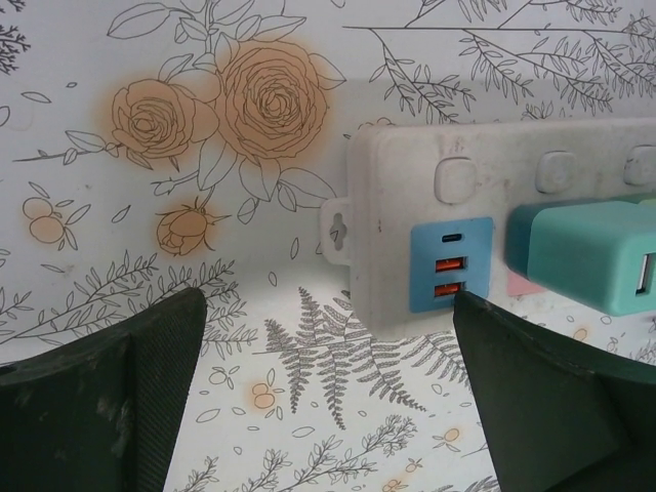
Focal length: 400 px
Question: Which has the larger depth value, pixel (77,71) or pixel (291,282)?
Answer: I'd go with pixel (291,282).

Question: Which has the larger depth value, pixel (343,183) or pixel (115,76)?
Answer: I'd go with pixel (343,183).

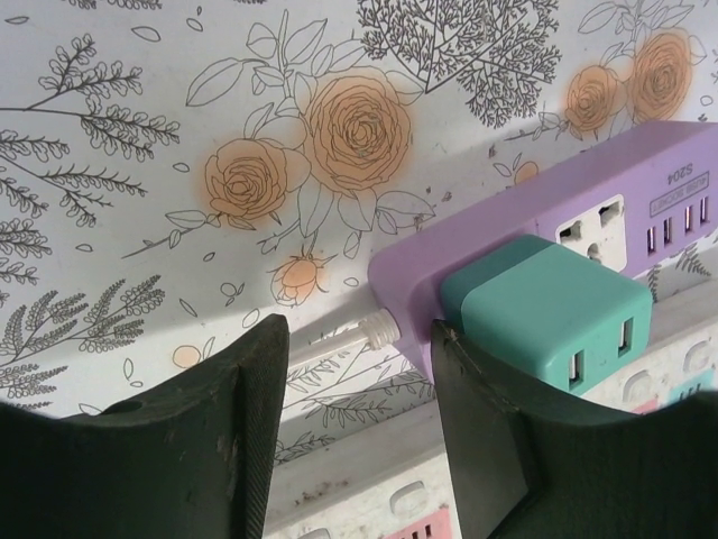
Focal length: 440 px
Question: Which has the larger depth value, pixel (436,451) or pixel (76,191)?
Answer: I'd go with pixel (436,451).

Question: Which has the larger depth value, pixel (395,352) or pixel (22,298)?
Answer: I'd go with pixel (395,352).

